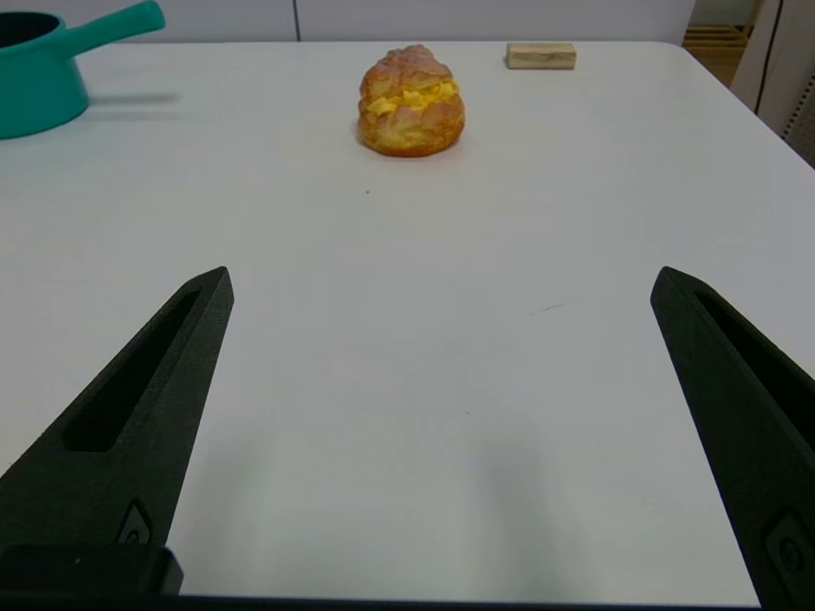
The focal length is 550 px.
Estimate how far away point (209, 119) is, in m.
0.431
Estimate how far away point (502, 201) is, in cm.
34.0
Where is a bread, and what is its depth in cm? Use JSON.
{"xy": [412, 104], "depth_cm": 35.8}
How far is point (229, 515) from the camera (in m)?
0.196
